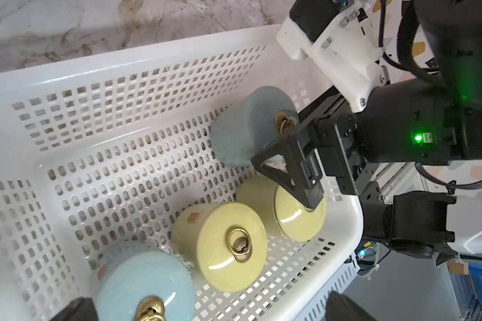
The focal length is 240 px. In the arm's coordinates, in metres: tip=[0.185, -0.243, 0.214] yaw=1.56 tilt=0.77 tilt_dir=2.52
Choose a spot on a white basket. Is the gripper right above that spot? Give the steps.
White basket: at (63, 156)
Where the gripper would land: (144, 258)
Gap right in the image ≈ -0.063 m
Gap up in the image ≈ 0.085 m
Image right, in the arm's axes = (cos(yaw), sin(yaw)) = (cos(1.56), sin(1.56)) = (0.011, 1.000)
Image up, in the arm's axes = (-sin(yaw), cos(yaw)) = (-1.000, 0.011)
Move = gap right * image right + gap up * image up = -0.063 * (0.011, 1.000) + 0.085 * (-1.000, 0.011) = (-0.086, -0.062) m
Target = tip + move = (0.185, -0.243) + (-0.086, -0.062) = (0.099, -0.305) m
Distance to move = sqrt((-0.086)^2 + (-0.062)^2) = 0.106 m
Lined up (within 0.02 m)? 0.106 >= 0.02, so no
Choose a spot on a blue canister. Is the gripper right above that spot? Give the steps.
Blue canister: at (249, 125)
Where the gripper would land: (144, 258)
Gap right in the image ≈ 0.102 m
Gap up in the image ≈ 0.116 m
Image right, in the arm's axes = (cos(yaw), sin(yaw)) = (cos(1.56), sin(1.56)) = (0.011, 1.000)
Image up, in the arm's axes = (-sin(yaw), cos(yaw)) = (-1.000, 0.011)
Move = gap right * image right + gap up * image up = 0.102 * (0.011, 1.000) + 0.116 * (-1.000, 0.011) = (-0.115, 0.103) m
Target = tip + move = (0.185, -0.243) + (-0.115, 0.103) = (0.070, -0.140) m
Distance to move = sqrt((-0.115)^2 + 0.103^2) = 0.154 m
Lined up (within 0.02 m)? 0.154 >= 0.02, so no
